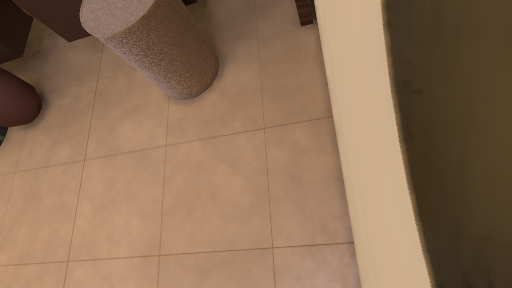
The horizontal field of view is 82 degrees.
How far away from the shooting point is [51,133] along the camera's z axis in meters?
1.72

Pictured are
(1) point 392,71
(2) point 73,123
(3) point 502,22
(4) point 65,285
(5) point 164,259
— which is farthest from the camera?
(2) point 73,123

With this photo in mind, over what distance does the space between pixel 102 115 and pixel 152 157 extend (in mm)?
461

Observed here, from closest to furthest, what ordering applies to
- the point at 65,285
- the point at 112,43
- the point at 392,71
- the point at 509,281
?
the point at 509,281 < the point at 392,71 < the point at 112,43 < the point at 65,285

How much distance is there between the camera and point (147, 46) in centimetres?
110.9

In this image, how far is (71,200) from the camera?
4.929 ft

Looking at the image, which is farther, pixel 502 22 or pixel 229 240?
pixel 229 240

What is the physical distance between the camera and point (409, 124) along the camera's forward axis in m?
0.22

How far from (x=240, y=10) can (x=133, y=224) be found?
3.980 ft

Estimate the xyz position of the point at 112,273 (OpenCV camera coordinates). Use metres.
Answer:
(-0.633, 0.571, 1.295)

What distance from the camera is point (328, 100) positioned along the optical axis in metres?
1.26

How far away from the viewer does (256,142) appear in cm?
129.4

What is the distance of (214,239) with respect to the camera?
3.954 feet

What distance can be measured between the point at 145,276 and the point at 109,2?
1099mm

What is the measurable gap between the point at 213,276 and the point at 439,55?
1190 mm

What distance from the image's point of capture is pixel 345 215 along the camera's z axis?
1084 mm

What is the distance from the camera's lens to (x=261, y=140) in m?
1.29

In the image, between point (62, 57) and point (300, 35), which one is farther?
point (62, 57)

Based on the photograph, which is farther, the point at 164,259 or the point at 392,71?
the point at 164,259

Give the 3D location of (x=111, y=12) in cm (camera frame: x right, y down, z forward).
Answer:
(-52.4, -47.6, 106.4)

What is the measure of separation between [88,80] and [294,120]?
1.31m

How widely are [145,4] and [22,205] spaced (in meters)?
1.33

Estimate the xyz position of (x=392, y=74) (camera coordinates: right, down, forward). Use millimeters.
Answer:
(115, -58, 246)
